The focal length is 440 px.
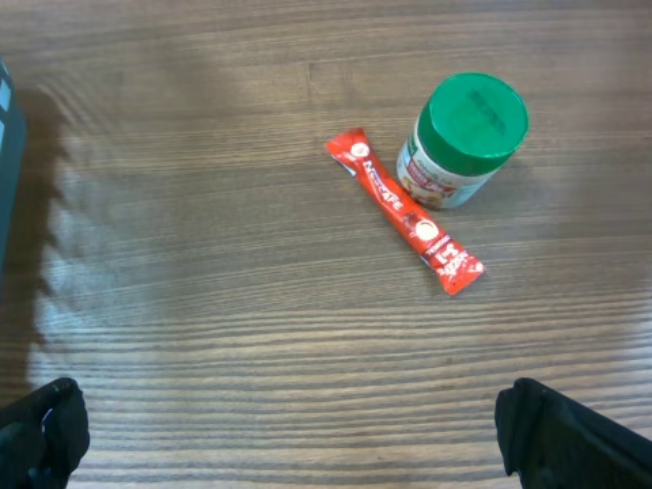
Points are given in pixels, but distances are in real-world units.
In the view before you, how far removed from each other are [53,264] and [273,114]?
0.690ft

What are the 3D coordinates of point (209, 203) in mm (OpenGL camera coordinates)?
(-92, 33, -343)

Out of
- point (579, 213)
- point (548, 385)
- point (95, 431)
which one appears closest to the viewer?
point (95, 431)

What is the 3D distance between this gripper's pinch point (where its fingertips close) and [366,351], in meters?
0.23

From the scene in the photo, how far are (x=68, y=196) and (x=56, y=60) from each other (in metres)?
0.14

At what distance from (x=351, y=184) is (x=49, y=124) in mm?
256

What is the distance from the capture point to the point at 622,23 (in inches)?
17.44

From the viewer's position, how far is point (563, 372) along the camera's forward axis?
328mm

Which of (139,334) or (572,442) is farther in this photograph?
(139,334)

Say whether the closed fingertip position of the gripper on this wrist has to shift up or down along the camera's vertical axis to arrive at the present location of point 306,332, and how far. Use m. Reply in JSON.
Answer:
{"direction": "down", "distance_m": 0.029}

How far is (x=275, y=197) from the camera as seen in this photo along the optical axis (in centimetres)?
34.9

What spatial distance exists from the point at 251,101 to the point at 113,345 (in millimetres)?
226

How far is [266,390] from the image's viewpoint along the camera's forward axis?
30.4 cm

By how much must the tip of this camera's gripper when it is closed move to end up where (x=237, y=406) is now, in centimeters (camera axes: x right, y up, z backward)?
(-5.4, -7.7, -20.3)

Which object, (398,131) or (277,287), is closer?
(277,287)

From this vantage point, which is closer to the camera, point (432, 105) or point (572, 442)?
point (572, 442)

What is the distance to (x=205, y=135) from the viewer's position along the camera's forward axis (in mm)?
362

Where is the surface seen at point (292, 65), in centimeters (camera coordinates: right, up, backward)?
(-3.0, 15.9, -39.2)

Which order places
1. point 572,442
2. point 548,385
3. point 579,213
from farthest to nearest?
1. point 579,213
2. point 548,385
3. point 572,442

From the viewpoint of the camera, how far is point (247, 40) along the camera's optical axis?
396mm

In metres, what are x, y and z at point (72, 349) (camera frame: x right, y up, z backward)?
(-0.179, -0.074, -0.299)

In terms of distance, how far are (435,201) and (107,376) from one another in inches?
10.67

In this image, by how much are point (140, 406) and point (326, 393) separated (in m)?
0.13

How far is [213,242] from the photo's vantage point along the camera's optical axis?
0.33m

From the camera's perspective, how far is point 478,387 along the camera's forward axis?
1.045ft

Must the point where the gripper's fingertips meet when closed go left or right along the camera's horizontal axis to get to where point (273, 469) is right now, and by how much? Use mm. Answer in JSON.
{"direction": "left", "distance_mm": 28}

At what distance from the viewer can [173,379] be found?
11.80 inches
